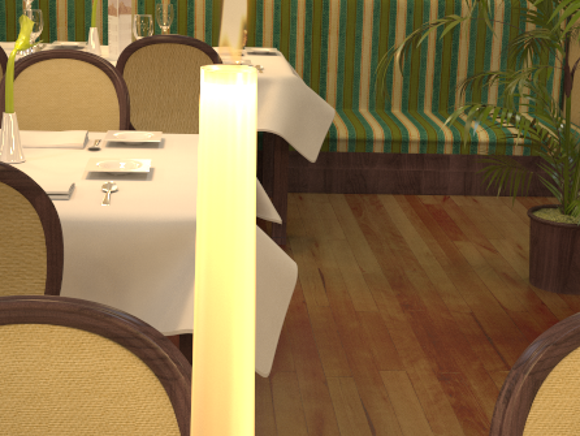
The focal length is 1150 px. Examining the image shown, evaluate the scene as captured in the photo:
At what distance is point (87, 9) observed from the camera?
6.48 meters

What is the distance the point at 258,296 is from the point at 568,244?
224cm

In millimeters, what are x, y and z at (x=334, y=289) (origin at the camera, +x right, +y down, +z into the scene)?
(178, 283, 4554)

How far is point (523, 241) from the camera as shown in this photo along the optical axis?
5.36 meters

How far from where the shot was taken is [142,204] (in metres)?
2.66

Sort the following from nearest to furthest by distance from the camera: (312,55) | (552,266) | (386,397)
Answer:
(312,55) → (386,397) → (552,266)

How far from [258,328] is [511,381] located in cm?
125

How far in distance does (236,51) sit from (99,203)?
2371mm

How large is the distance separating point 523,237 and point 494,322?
4.18ft

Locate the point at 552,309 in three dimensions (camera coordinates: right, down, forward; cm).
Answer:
(101, 35, 440)

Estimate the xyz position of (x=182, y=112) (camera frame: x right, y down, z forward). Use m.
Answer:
(-0.43, -0.42, 4.66)

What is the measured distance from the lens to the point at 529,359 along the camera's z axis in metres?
1.40

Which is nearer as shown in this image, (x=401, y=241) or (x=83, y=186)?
(x=83, y=186)

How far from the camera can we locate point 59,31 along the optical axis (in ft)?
21.3

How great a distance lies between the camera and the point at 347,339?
4.01 metres

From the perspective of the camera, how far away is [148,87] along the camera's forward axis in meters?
4.62

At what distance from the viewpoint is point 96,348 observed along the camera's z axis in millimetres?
1375

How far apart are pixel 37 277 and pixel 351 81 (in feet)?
14.9

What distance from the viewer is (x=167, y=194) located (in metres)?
2.76

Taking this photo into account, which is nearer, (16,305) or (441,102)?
(16,305)

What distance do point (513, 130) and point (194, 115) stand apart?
2.26m

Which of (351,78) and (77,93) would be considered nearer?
(77,93)

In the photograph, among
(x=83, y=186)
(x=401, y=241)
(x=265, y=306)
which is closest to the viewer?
(x=265, y=306)
